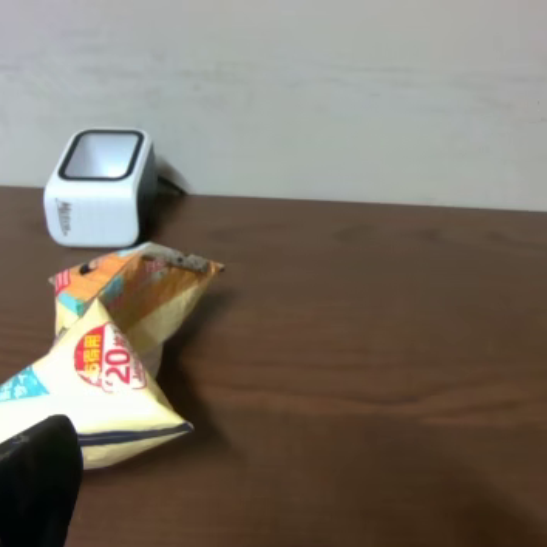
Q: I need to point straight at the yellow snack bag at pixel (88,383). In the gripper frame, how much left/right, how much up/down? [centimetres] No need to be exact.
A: 11 cm to the left; 7 cm down
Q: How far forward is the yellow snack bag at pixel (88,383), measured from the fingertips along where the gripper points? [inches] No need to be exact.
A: ~5 in
